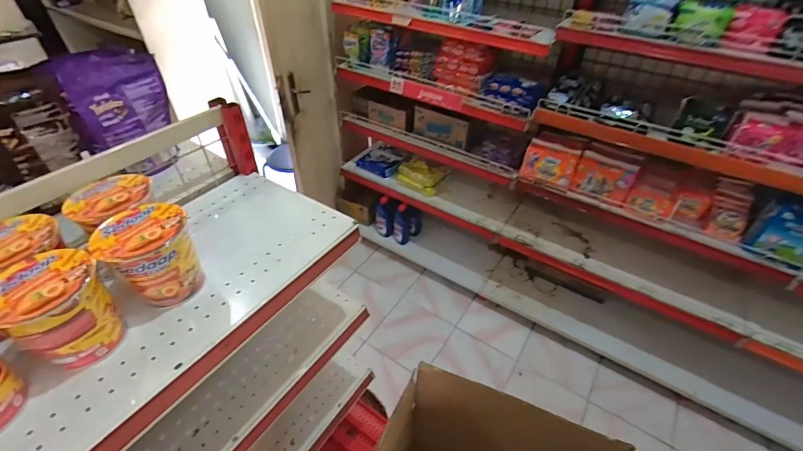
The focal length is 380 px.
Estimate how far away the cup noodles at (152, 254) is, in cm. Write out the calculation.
Opposite edges: (88, 251), (196, 252)
Real size ≈ 14.9 cm
Apparent size = √((196 − 88)² + (252 − 251)²) = 108 px
Distance from the camera = focal length × real size / apparent size = 380 × 14.9 / 108 = 52.4 cm
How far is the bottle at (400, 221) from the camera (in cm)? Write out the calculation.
Opposite edges: (401, 203), (401, 244)
Real size ≈ 21.4 cm
Apparent size = 244 − 203 = 41 px
Distance from the camera = focal length × real size / apparent size = 380 × 21.4 / 41 = 198.3 cm
